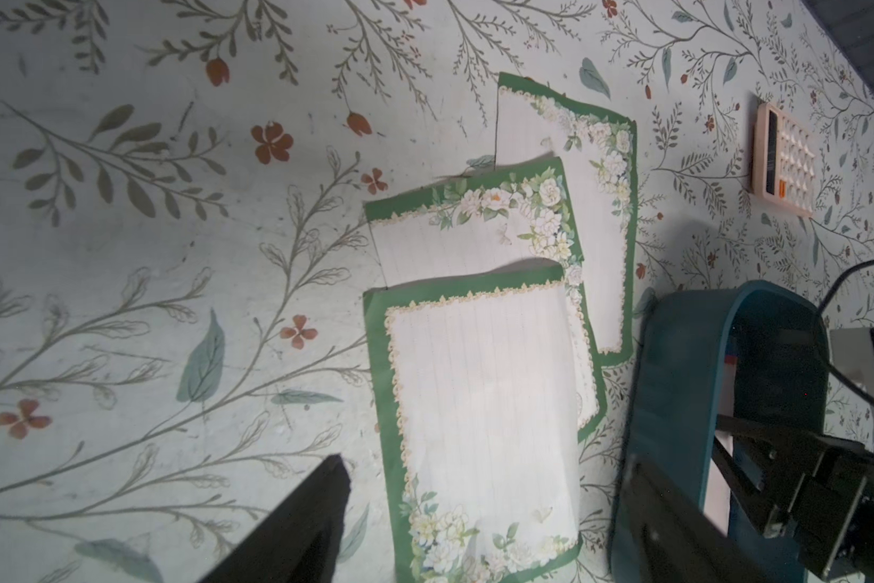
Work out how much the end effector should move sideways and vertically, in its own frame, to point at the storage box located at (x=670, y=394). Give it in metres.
In gripper coordinates, pointing the fingers straight at the storage box located at (x=670, y=394) calls for a shift of 0.123 m right and 0.087 m down.
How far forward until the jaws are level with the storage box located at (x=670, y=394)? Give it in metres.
About 0.114 m.
